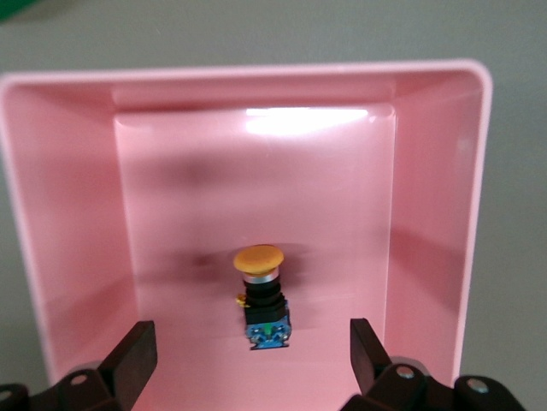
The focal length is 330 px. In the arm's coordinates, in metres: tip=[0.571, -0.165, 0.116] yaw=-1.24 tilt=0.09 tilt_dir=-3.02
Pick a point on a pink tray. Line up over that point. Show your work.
Pink tray: pixel (150, 173)
Spot straight below the gripper: (262, 256)
Gap right in the image ≈ -0.090 m
Gap up in the image ≈ 0.065 m
Image right, in the arm's axes = (cos(yaw), sin(yaw)) = (cos(-1.24), sin(-1.24)) = (0.325, -0.946)
Image up, in the arm's axes = (-sin(yaw), cos(yaw)) = (0.946, 0.325)
Move = gap right × image right + gap up × image up = -0.090 × (0.325, -0.946) + 0.065 × (0.946, 0.325) = (0.032, 0.106) m
Goal = tip + move = (0.571, -0.165) + (0.032, 0.106) = (0.603, -0.059) m
Length of the move = √(0.032² + 0.106²) = 0.111 m
Already lined up (within 0.02 m)? 0.111 ≥ 0.02, so no
